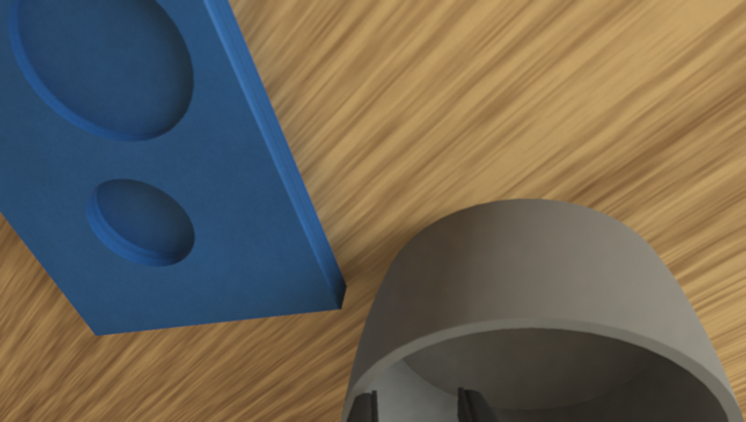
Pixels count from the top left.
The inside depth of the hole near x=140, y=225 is 5 mm.
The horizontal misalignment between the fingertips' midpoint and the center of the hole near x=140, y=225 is 69 mm.
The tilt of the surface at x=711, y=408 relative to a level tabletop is 88 deg.
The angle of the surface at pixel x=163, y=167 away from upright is 90 deg.
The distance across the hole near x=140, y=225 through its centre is 26 mm.
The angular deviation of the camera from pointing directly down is 38 deg.
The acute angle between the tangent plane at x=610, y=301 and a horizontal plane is 89 deg.
